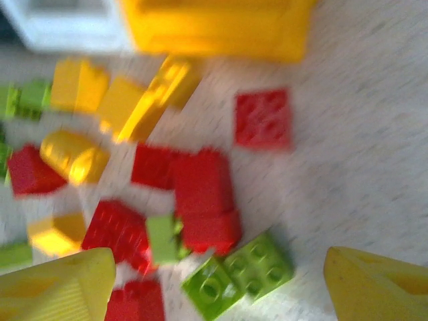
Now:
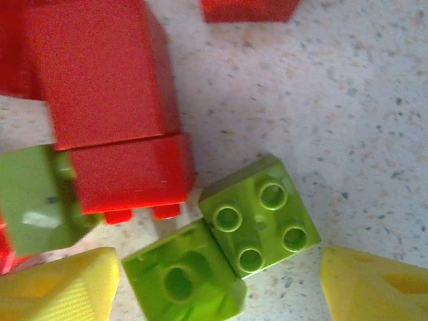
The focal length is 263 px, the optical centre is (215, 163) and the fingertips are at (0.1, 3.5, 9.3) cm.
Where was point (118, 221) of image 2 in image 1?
[201, 250]
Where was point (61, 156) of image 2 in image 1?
[178, 220]
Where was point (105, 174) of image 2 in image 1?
[197, 229]
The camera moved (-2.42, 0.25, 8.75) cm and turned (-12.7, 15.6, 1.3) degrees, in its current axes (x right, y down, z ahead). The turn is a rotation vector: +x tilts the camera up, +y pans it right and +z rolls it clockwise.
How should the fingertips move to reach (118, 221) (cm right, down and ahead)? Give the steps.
Same point in image 1: (201, 250)
Lens distortion: small, but the parallax is too slight for a reliable depth
Depth ≈ 8.3 cm
Right of the camera = (x - centre x) * depth / focal length = (118 - 215) * 8.3 / 263 = -3.1 cm
Down from the camera = (y - centre y) * depth / focal length = (221 - 163) * 8.3 / 263 = 1.8 cm
Offset = (right, down, depth) - fingertips = (-3.1, 1.8, 8.3) - (0.1, 3.5, 9.3) = (-3.2, -1.7, -1.0) cm
Between the fingers? no
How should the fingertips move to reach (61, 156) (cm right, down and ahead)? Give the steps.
Same point in image 1: (178, 220)
Lens distortion: small
Without the rotation = (178, 220) rotated by (12.7, -15.6, -1.3) degrees = (102, 164)
Shift in x = 102 - 61 = 41 px
Pixels from centre = 102 - 215 = -113 px
Depth = (focal length * move right - pixels from centre * move ahead) / shift = (263 * (-2.42) - (-113) * 8.75) / 41 = (-636.46 - (-988.75)) / 41 = 352.29 / 41 = 8.6 cm
Right of the camera = (x - centre x) * depth / focal length = (61 - 215) * 8.6 / 263 = -5.0 cm
Down from the camera = (y - centre y) * depth / focal length = (156 - 163) * 8.6 / 263 = -0.2 cm
Offset = (right, down, depth) - fingertips = (-5.0, -0.2, 8.6) - (0.1, 3.5, 9.3) = (-5.1, -3.7, -0.7) cm
Between the fingers? no
